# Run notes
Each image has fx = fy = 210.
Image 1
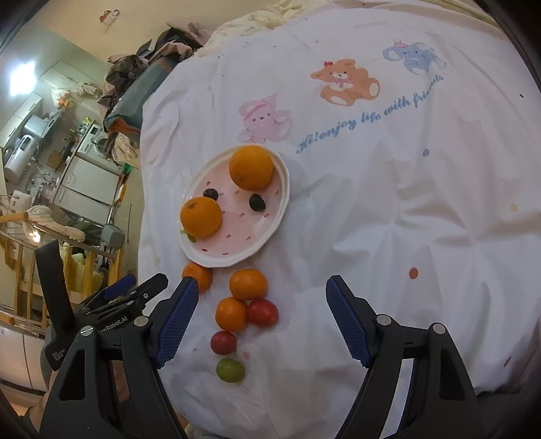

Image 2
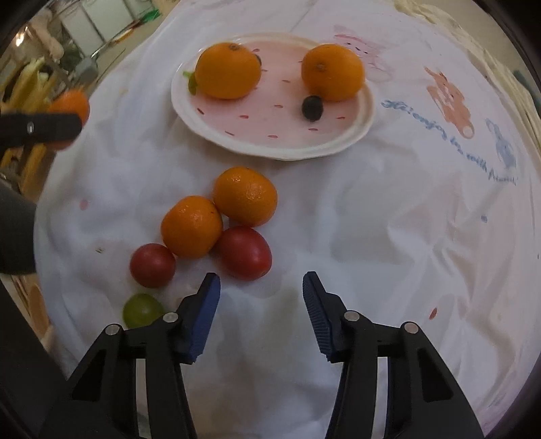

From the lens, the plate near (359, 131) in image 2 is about fifteen centimetres away.
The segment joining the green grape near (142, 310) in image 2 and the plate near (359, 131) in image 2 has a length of twenty-one centimetres.
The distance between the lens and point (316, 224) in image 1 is twenty-three centimetres.
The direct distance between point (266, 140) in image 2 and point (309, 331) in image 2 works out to fifteen centimetres.
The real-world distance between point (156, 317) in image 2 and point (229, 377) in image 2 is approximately six centimetres.
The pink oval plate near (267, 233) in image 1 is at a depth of twenty-five centimetres.
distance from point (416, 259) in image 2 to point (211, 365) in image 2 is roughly seventeen centimetres
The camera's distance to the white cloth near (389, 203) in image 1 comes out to nineteen centimetres.
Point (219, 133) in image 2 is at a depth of fifteen centimetres.
